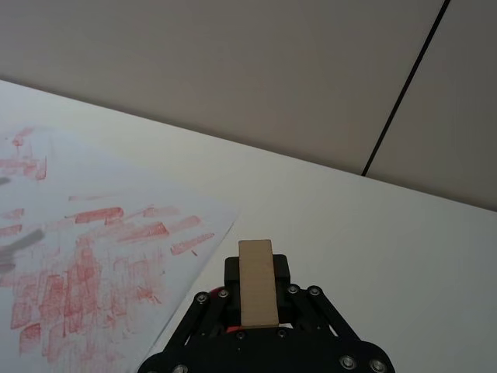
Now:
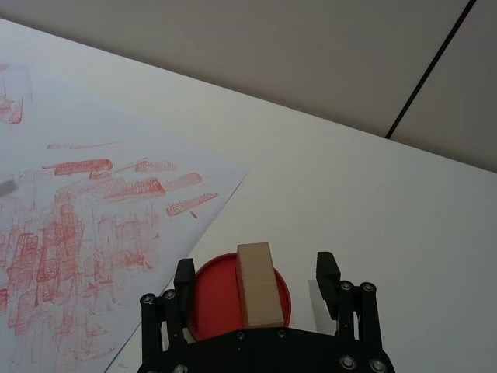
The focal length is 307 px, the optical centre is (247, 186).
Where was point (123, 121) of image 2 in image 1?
[132, 173]
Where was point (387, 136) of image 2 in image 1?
[363, 174]
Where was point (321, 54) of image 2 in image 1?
[298, 108]
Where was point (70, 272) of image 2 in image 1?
[91, 307]
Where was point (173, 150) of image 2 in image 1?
[175, 196]
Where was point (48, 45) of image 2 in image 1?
[66, 108]
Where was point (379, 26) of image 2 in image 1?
[342, 87]
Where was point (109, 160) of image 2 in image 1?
[120, 208]
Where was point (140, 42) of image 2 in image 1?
[144, 102]
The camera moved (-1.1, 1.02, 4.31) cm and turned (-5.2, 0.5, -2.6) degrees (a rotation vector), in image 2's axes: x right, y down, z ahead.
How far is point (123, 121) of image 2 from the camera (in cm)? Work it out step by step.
In image 1: (132, 173)
Lens distortion: small
Corrected for the turn = (132, 173) rotated by (5.2, -0.5, 2.6) degrees = (129, 139)
Shift in y = 139 − 121 = 18 px
Pixels from centre = 139 − 186 = -47 px
Depth = (focal length × move down − pixels from centre × move ahead) / shift = (307 × 1.02 − (-47) × 4.31) / 18 = (313.14 − (-202.57)) / 18 = 515.71 / 18 = 28.7 cm
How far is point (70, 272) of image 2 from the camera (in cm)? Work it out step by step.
In image 1: (91, 307)
Lens distortion: small
Corrected for the turn = (91, 307) rotated by (5.2, -0.5, 2.6) degrees = (88, 269)
Shift in x = 88 − 70 = 18 px
Pixels from centre = 88 − 247 = -159 px
Depth = (focal length × move right − pixels from centre × move ahead) / shift = (307 × (-1.1) − (-159) × 4.31) / 18 = (-337.7 − (-685.29)) / 18 = 347.59 / 18 = 19.3 cm
